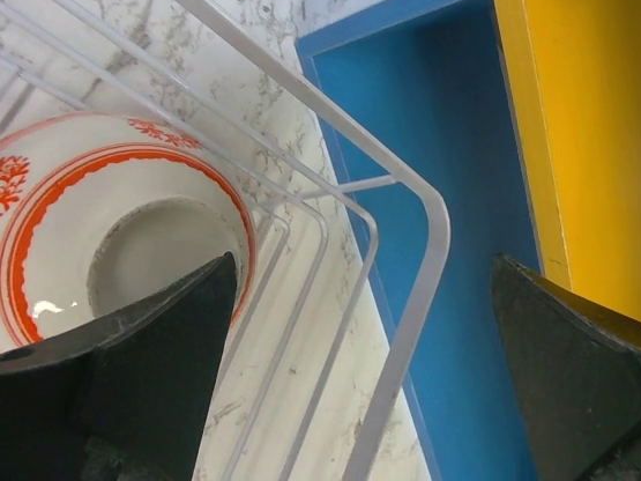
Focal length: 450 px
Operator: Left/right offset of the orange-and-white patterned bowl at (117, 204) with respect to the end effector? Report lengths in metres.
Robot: 0.073 m to the left
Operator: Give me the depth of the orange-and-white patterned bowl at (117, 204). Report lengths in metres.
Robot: roughly 0.135 m
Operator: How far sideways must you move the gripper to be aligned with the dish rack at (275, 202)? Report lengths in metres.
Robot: 0.051 m to the left
